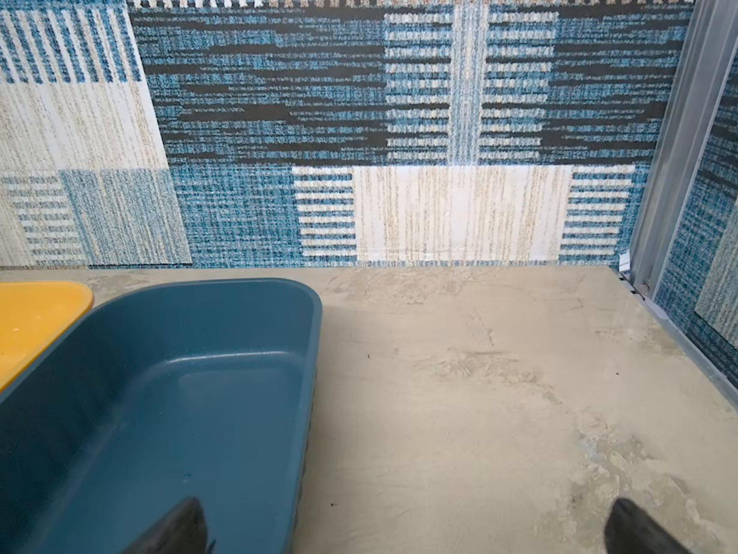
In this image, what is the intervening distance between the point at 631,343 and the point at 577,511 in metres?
0.182

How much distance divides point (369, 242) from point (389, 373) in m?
0.220

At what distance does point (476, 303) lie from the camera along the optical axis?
412mm

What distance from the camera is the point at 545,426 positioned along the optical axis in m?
0.275

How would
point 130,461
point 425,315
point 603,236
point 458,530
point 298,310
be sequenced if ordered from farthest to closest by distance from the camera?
point 603,236, point 425,315, point 298,310, point 130,461, point 458,530

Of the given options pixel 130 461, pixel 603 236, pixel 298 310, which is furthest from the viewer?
pixel 603 236

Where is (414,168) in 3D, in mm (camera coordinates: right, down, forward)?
(55, -116, 474)

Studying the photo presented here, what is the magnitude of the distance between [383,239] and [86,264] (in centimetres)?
38.1

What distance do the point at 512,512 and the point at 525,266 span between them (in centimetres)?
34.3

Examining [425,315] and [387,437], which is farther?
[425,315]

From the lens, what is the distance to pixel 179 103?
18.43 inches

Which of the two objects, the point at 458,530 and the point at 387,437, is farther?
the point at 387,437

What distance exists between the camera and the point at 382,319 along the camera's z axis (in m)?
0.395

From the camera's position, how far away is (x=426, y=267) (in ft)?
1.590

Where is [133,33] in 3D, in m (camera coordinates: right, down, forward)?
(-0.234, -0.227, 0.444)

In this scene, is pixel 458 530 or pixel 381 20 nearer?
pixel 458 530

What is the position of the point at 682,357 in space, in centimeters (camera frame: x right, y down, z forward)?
(26.4, 6.2, 31.4)

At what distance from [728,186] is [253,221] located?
19.71 inches

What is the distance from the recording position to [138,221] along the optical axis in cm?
52.8

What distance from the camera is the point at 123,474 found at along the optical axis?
25.8 cm

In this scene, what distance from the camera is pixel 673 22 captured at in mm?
386

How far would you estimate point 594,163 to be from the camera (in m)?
0.448

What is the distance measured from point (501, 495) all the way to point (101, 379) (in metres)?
0.279
